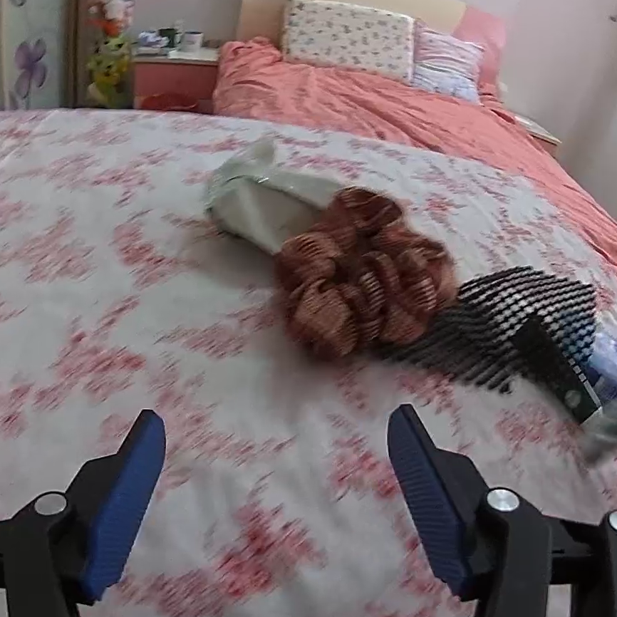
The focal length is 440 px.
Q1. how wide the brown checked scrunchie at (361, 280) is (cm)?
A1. Approx. 7.2 cm.

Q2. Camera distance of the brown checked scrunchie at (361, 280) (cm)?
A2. Approx. 19.4 cm.

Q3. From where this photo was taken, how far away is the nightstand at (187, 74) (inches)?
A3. Approx. 70.4 in.

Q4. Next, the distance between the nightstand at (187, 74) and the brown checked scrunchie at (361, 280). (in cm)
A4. Approx. 196.2 cm.

